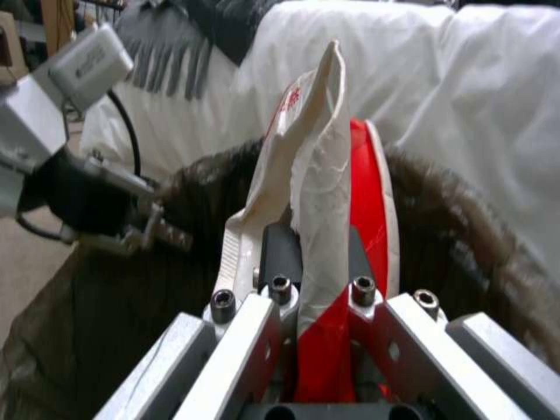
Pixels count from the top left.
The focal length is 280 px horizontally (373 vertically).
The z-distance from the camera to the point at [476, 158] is 30 centimetres.
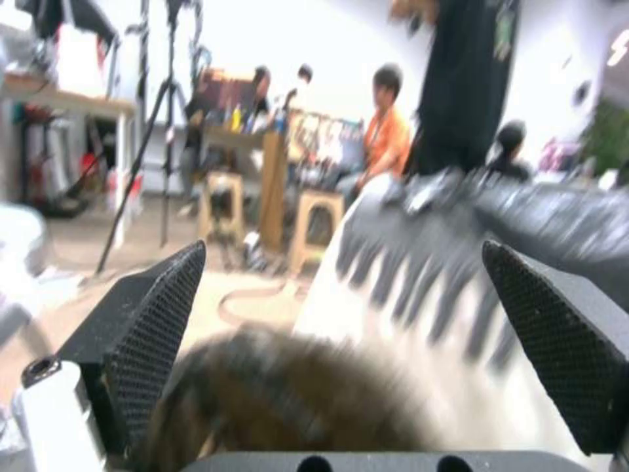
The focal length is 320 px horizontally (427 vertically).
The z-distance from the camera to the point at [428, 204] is 49 centimetres.
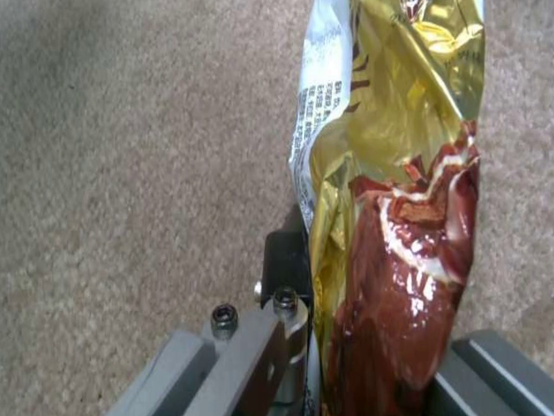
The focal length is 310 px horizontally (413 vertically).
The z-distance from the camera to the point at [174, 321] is 12 centimetres.
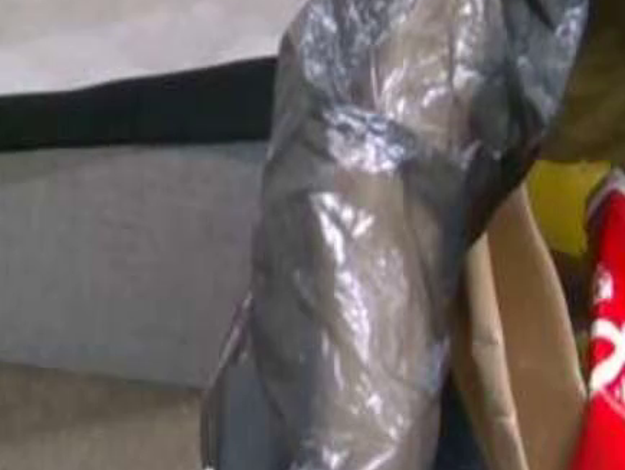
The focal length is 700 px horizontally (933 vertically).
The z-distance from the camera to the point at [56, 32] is 31 centimetres.
